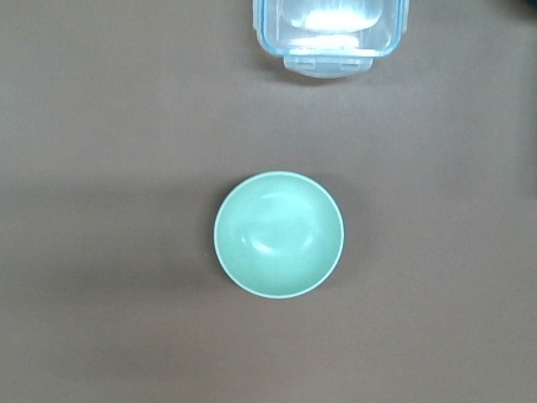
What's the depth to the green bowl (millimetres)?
The estimated depth of the green bowl from the camera is 532 mm.

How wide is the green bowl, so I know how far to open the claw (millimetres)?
The span of the green bowl from edge to edge is 139 mm.

